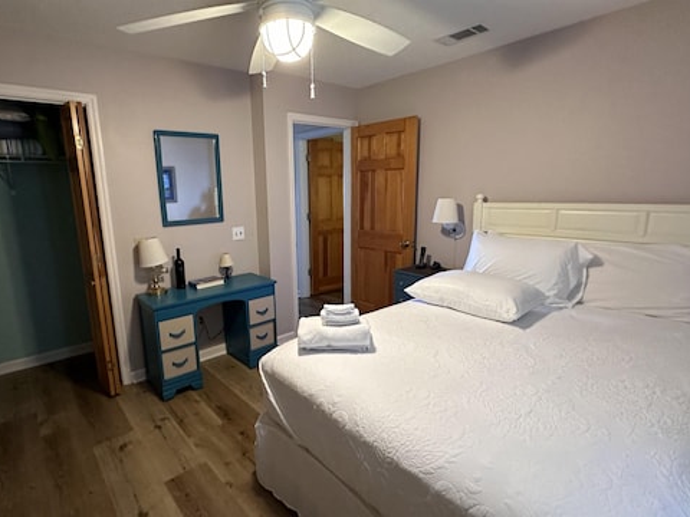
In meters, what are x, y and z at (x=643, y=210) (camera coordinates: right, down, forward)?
(1.67, -0.27, 2.27)

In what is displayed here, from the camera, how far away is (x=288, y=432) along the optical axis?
1.55 metres

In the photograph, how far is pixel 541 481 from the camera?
0.94m

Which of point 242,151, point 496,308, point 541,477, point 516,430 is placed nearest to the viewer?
point 541,477

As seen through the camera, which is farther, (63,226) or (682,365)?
(63,226)

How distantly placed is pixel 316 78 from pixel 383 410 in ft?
9.47

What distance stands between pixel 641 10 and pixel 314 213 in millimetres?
3298

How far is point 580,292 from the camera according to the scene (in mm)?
2318

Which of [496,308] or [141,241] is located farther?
[141,241]

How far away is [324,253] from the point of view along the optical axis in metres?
4.90

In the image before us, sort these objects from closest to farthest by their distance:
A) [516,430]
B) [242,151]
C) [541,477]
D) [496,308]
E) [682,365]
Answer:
[541,477], [516,430], [682,365], [496,308], [242,151]

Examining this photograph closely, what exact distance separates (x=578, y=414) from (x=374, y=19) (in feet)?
7.02

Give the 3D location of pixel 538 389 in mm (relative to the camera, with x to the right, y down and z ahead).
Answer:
(666, 460, 1362)

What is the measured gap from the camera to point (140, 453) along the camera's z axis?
77.0 inches

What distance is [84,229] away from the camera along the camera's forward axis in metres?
2.27

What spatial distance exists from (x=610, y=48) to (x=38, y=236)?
417cm

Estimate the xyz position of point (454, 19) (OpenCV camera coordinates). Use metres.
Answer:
(0.62, -1.38, 2.21)

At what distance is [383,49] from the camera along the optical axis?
72.0 inches

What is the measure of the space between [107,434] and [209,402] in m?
0.62

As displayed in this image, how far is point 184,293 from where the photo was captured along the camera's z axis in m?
2.65

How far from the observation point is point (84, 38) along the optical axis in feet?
6.98

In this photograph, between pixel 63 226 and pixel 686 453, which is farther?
pixel 63 226

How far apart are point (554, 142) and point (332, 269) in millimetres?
3051
